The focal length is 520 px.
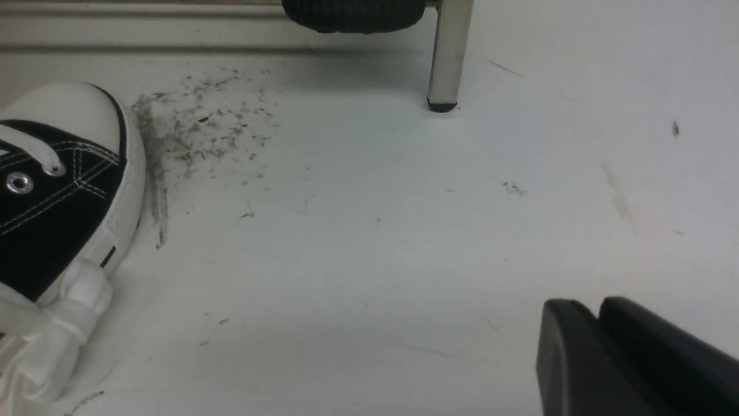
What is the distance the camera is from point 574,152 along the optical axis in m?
0.36

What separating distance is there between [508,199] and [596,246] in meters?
0.06

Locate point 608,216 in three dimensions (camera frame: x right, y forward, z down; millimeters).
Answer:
(137, 315, -1)

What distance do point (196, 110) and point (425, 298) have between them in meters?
0.22

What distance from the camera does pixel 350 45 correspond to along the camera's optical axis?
0.45 m

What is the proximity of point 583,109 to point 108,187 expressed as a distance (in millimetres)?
328

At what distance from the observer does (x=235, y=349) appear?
0.779 ft

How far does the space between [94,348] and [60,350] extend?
21 millimetres

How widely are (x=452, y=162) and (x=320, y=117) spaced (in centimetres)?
10.0

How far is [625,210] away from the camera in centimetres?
32.0

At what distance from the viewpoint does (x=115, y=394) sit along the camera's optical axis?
0.719 ft

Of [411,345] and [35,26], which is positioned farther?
[35,26]

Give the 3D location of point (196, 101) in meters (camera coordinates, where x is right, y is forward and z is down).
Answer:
(-0.132, 0.375, -0.082)

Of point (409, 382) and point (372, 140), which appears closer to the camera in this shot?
point (409, 382)

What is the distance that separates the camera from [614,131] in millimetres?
381

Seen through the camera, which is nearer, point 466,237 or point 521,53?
point 466,237

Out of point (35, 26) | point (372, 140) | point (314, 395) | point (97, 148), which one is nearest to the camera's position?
point (314, 395)

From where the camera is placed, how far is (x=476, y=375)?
0.23 meters

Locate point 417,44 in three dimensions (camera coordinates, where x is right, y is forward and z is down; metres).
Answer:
(0.032, 0.459, -0.152)

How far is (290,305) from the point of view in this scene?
0.26 m

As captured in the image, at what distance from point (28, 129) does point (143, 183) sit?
0.06m

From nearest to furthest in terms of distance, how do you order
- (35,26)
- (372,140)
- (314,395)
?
(314,395) → (372,140) → (35,26)

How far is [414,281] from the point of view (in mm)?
272
